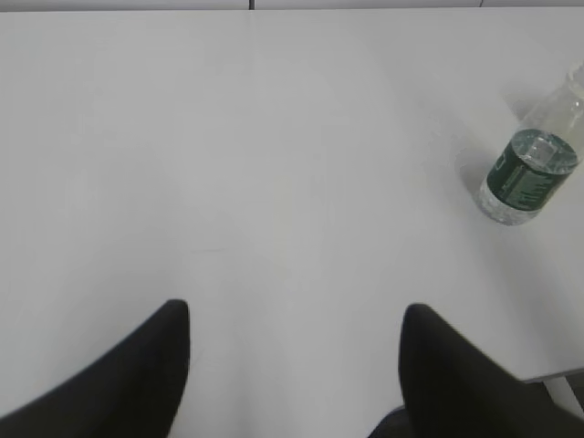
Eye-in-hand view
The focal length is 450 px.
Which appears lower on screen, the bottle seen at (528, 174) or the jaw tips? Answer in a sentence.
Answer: In the picture, the jaw tips appear lower than the bottle seen at (528, 174).
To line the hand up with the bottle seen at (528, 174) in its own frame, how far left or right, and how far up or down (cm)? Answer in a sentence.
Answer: It's 19.7 centimetres right and 3.8 centimetres down in the gripper's frame.
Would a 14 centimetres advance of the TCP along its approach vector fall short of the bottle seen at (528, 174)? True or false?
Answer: True
